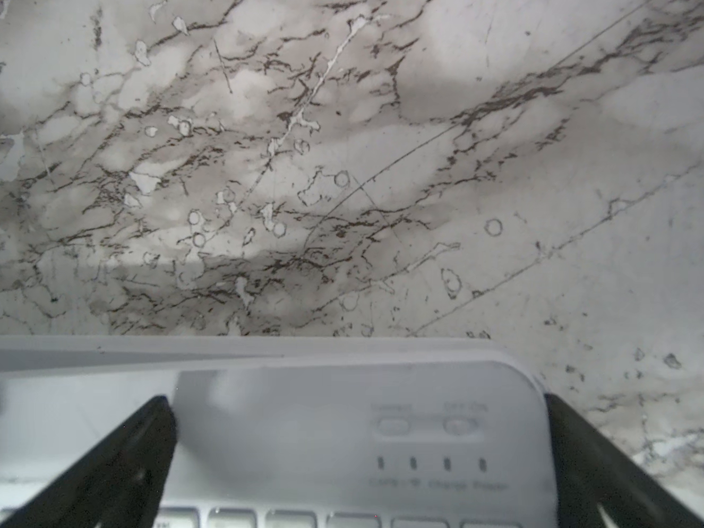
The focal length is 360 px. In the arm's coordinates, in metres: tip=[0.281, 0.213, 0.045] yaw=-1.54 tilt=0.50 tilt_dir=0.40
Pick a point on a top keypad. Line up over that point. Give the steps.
Top keypad: pixel (351, 435)
Spot straight below the gripper: (355, 423)
Offset right in the picture: about 0.001 m
Offset up in the picture: about 0.002 m
Picture right, in the arm's axes = (cos(yaw), sin(yaw)) = (cos(-1.54), sin(-1.54)) = (0.031, -1.000)
Picture up, in the arm's axes = (-sin(yaw), cos(yaw)) = (1.000, 0.031)
Move = offset right * picture right + offset up * picture up = 0.001 * (0.031, -1.000) + 0.002 * (1.000, 0.031) = (0.002, -0.001) m
New position = tip + move = (0.281, 0.213) + (0.002, -0.001) = (0.283, 0.212) m
Distance to move = sqrt(0.002^2 + (-0.001)^2) = 0.002 m
Lined up before moving (within 0.02 m)? 0.002 < 0.02, so yes
